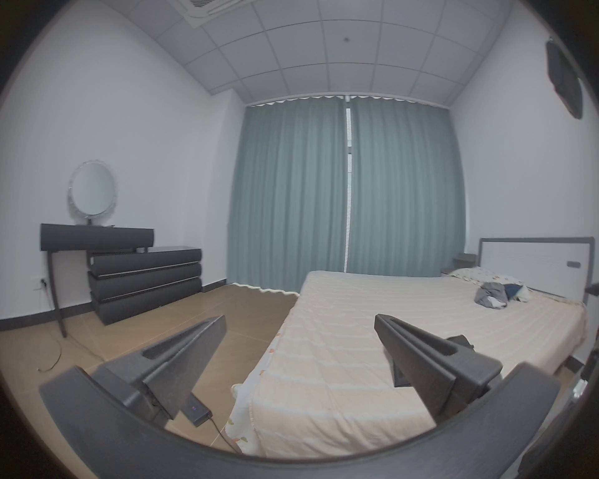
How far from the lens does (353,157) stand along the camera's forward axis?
1869 mm

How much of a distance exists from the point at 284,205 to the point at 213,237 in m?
1.021

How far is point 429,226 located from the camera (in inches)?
66.64

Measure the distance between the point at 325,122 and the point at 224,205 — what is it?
5.978 ft

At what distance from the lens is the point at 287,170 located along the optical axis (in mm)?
2058

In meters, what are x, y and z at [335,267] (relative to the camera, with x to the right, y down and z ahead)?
(0.445, 0.330, 1.942)

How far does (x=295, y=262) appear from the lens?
2.052m

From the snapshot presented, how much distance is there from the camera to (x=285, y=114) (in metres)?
2.061

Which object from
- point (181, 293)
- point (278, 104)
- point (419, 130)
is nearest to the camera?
point (181, 293)

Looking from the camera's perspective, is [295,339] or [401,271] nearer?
[295,339]

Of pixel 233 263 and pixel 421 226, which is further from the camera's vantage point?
pixel 233 263

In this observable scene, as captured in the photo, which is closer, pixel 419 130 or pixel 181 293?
pixel 181 293

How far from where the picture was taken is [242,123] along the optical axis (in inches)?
86.66

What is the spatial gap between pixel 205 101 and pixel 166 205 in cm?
165.9

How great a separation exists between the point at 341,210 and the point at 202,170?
72.39 inches

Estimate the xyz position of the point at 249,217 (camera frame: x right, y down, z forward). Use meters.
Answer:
(-0.679, -0.315, 2.177)

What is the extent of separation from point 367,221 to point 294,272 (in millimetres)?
1102

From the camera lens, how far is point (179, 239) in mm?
1794

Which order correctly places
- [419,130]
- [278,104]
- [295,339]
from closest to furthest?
[295,339], [419,130], [278,104]

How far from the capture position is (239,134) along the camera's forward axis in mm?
2180

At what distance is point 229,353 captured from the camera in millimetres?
856

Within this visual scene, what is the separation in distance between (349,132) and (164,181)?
2.392m

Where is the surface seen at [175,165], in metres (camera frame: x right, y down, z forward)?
(-1.514, -0.914, 1.591)
